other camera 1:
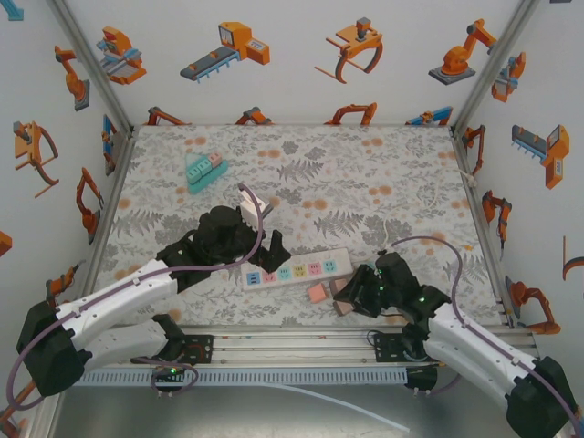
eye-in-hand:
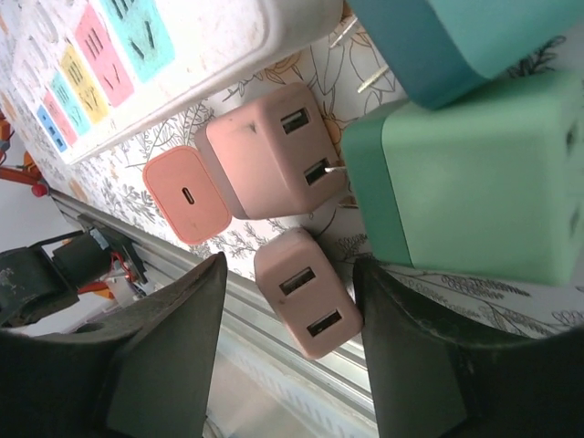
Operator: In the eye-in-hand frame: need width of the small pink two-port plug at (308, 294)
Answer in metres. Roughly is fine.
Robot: Approximately 0.03 metres.
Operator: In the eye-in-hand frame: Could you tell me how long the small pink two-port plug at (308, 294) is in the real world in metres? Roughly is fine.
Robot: Approximately 0.05 metres.
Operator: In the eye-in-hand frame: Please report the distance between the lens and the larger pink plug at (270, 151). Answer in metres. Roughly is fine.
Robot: Approximately 0.11 metres.
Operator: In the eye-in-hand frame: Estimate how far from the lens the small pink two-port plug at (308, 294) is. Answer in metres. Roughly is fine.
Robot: Approximately 0.13 metres.
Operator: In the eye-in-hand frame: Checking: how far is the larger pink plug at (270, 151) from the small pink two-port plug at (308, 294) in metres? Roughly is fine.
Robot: Approximately 0.05 metres.
